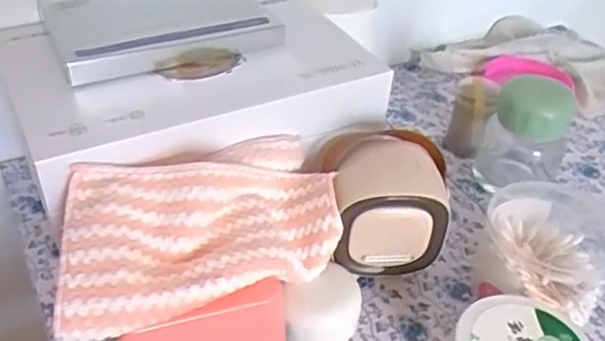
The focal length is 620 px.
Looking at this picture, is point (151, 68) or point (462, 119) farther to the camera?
point (462, 119)

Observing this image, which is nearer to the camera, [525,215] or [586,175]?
[525,215]

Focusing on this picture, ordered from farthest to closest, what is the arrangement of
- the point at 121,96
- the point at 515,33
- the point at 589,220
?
the point at 515,33
the point at 589,220
the point at 121,96

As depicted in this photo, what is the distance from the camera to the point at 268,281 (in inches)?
16.50

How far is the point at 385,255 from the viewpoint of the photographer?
0.49 m

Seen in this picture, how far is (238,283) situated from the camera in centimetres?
40.4

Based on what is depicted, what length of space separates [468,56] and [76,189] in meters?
0.57

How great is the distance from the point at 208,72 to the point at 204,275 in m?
0.18

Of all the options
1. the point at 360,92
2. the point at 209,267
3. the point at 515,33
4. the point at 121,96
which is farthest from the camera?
the point at 515,33

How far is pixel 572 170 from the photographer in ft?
2.17

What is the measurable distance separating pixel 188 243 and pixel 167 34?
7.33 inches

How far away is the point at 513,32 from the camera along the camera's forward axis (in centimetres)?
86.8

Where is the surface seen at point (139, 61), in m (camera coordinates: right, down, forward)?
(-0.130, -0.087, 0.492)

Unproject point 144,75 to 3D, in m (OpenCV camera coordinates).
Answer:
(-0.126, -0.076, 0.493)

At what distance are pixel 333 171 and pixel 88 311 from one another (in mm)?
208

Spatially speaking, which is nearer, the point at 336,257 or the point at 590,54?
the point at 336,257

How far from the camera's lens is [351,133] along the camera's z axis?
1.692 ft

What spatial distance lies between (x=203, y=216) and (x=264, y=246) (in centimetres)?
4.6

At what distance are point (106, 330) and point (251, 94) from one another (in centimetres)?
20.9

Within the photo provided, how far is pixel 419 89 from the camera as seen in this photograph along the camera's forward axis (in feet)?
2.52

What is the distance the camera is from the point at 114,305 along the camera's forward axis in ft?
1.22

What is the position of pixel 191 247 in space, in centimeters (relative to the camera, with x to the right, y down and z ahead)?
(-7.6, 5.2, 41.9)

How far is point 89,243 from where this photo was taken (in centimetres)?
39.4
